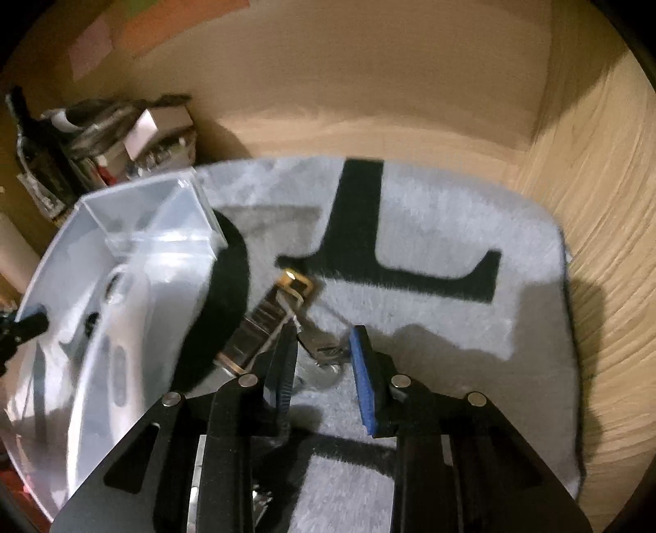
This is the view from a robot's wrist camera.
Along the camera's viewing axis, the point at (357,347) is 102 mm out.
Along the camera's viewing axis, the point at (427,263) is 172 mm out.
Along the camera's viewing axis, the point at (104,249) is 200 mm out.
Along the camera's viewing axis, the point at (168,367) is 142 mm out.
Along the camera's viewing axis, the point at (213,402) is 65 mm out.
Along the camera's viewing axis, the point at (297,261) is 185 mm out.
